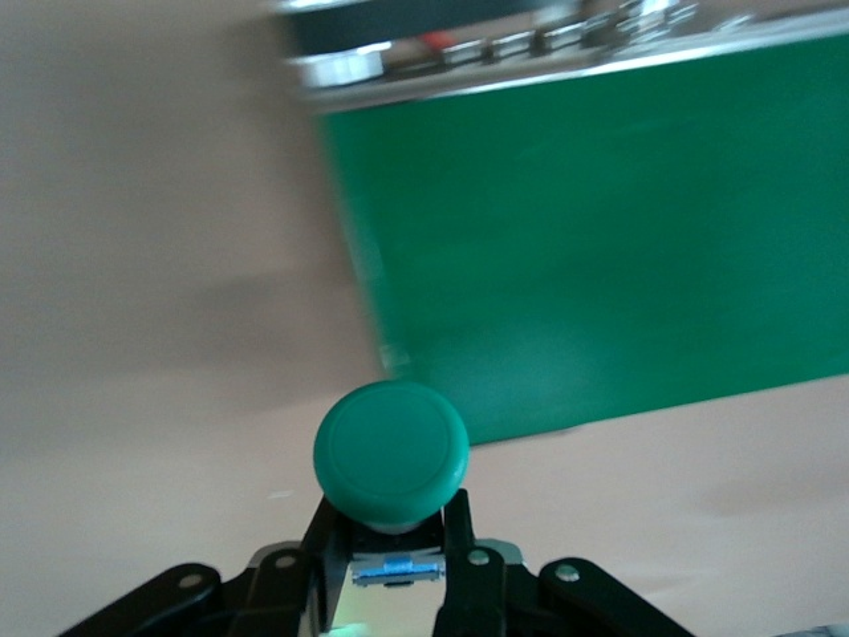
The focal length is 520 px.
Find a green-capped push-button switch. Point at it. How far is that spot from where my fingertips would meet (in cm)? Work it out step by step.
Where the fingertips would meet: at (396, 518), depth ≈ 16.4 cm
Green-capped push-button switch: at (391, 458), depth ≈ 11.9 cm
Ahead = object depth - fingertip depth = 11.9 - 16.4 = -4.5 cm
Right of the fingertips ≈ 0.2 cm
Down from the fingertips ≈ -3.1 cm
Total distance = √(ahead² + right² + down²) = √((-4.5)² + 0.2² + (-3.1)²) = 5.5 cm
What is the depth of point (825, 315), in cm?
20.7
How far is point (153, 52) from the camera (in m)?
0.183
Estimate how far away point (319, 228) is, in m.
0.233
